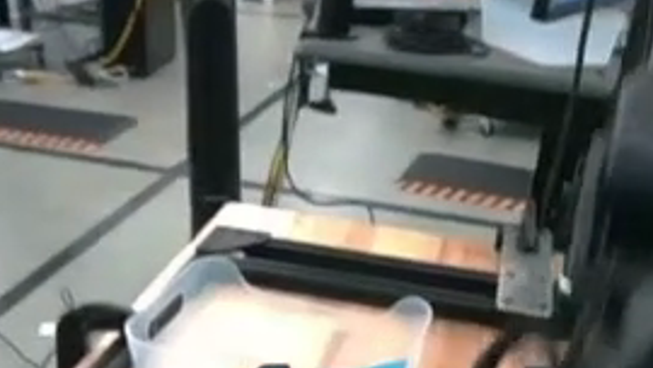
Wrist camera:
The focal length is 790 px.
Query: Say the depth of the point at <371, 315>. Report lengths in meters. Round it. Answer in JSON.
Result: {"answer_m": 0.7}
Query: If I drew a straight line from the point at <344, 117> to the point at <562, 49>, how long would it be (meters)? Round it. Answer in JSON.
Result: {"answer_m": 3.0}
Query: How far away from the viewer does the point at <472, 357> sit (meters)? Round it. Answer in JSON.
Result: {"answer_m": 0.7}
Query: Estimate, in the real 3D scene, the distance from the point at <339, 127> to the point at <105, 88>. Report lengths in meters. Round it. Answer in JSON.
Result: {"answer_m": 1.3}
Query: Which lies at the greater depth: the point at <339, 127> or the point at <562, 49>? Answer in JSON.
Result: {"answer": "point at <339, 127>"}
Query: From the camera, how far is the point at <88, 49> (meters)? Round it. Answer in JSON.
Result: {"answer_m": 4.6}
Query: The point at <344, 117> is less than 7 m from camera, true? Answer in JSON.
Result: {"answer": true}
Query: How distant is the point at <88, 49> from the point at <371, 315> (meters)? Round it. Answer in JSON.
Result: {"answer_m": 4.2}
